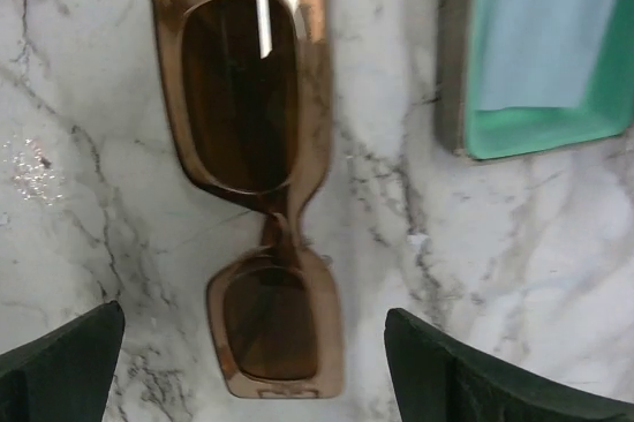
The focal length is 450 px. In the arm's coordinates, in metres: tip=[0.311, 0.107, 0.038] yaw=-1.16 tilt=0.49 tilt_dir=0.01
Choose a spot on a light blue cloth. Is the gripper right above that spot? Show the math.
Light blue cloth: at (543, 27)
Going straight down, the gripper lands at: (249, 314)
Gap right in the image ≈ 0.099 m
Gap up in the image ≈ 0.085 m
Image right, in the arm's axes = (cos(yaw), sin(yaw)) = (cos(-1.16), sin(-1.16)) = (0.399, -0.917)
Image up, in the arm's axes = (-sin(yaw), cos(yaw)) = (0.917, 0.399)
Move = gap right × image right + gap up × image up = 0.099 × (0.399, -0.917) + 0.085 × (0.917, 0.399) = (0.117, -0.057) m
New position = tip + move = (0.311, 0.107) + (0.117, -0.057) = (0.428, 0.050) m
Distance to move = √(0.117² + (-0.057)²) = 0.130 m
Lined up (within 0.02 m)? 0.130 ≥ 0.02, so no
